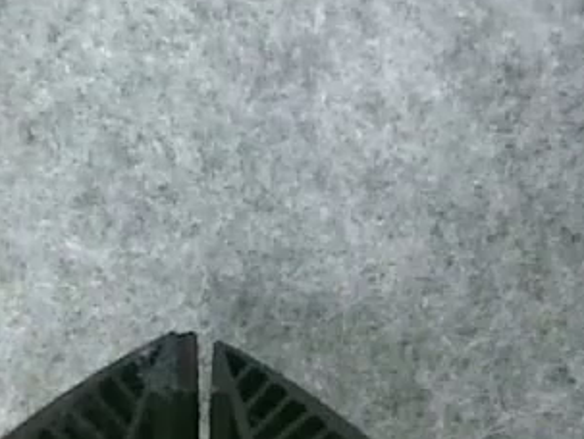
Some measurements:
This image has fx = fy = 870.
- Give me the direct distance from the surface at (45, 289) to the surface at (365, 22).
- I get 69 millimetres.
- Is the camera more than 300 millimetres away from the surface at (272, 176)? (yes/no)
- No
- Please tell me the depth of the surface at (45, 289) as seen from the camera.
- About 139 millimetres from the camera.
- If I'm looking through this camera, how far away is the surface at (365, 22)?
- Somewhere near 147 millimetres.
- Estimate the camera's range to the surface at (212, 309).
- 140 millimetres.
- I'd like to know the distance between the surface at (0, 85) and the surface at (272, 176).
- Somewhere around 47 millimetres.
